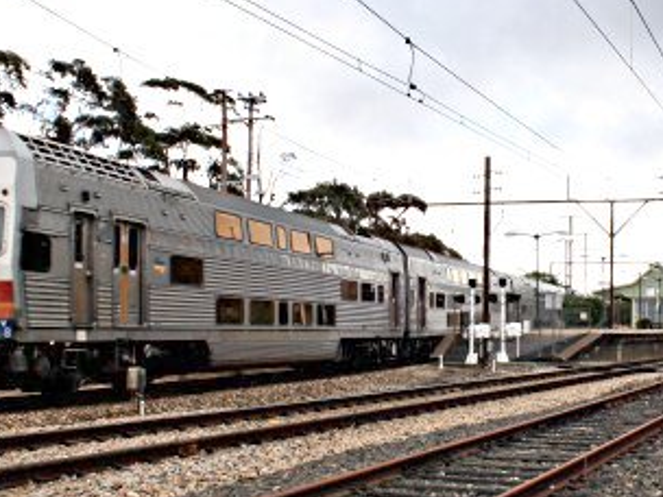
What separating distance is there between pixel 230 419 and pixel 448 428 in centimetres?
309

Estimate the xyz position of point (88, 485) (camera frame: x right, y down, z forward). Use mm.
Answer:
(-2144, 2101, 9618)

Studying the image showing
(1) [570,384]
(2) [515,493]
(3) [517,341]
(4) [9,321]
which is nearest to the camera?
(2) [515,493]

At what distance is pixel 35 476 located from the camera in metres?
9.82

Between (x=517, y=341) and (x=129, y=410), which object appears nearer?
(x=129, y=410)

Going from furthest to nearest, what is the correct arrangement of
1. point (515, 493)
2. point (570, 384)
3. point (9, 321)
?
point (570, 384) → point (9, 321) → point (515, 493)

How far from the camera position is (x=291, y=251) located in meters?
23.8

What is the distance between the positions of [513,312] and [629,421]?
25406mm

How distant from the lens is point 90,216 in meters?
16.5

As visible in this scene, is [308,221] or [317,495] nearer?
[317,495]

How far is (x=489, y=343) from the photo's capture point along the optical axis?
29653 mm

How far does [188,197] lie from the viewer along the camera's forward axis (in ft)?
64.9

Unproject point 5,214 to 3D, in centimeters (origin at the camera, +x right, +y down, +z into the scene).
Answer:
(-442, -46, 1496)

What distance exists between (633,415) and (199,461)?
26.3 ft

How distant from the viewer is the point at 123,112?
41.6 meters

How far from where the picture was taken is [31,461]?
1088 centimetres

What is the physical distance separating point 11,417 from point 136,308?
125 inches

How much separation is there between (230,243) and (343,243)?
688 cm

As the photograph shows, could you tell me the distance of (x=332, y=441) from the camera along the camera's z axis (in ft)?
42.6

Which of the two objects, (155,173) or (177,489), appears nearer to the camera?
(177,489)

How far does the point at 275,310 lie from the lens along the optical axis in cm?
2271

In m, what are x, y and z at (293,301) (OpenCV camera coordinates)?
(-0.83, 1.18, 23.60)

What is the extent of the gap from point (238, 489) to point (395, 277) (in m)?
22.3
